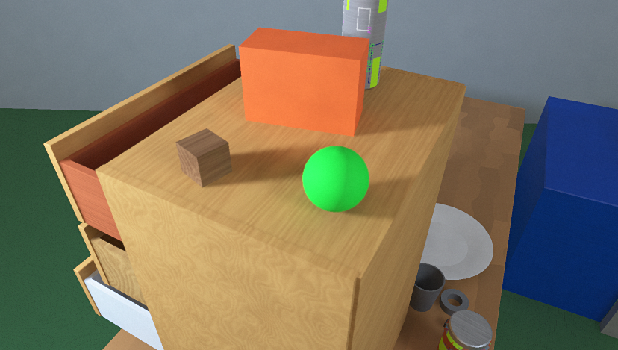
Input: what's the real distance the block at 204,157 to the surface at 171,312
Roughly is fine.
Output: 25 centimeters or so.
Input: The jar at 465,334: more than 140 centimeters from the lens or not? (yes/no)
Output: no
Input: camera to the block at 204,157 distance pls
Roughly is fine.
Output: 38 centimeters from the camera.
Input: Estimate depth: the surface at 101,202. Roughly is fine.
Output: Around 49 centimeters.
Input: how far apart the surface at 330,272 and the jar at 465,334
Roughly is fine.
Output: Just about 52 centimeters.
Input: What's the depth of the surface at 271,52 in this frame? Roughly is fine.
Output: The camera is 43 centimeters from the surface at 271,52.
Input: Which is nearer to us in this shot, the surface at 133,168 or the surface at 419,302?
Output: The nearer one is the surface at 133,168.
Input: Which is closer: the surface at 192,66, the surface at 171,312?
Output: I'd say the surface at 171,312.
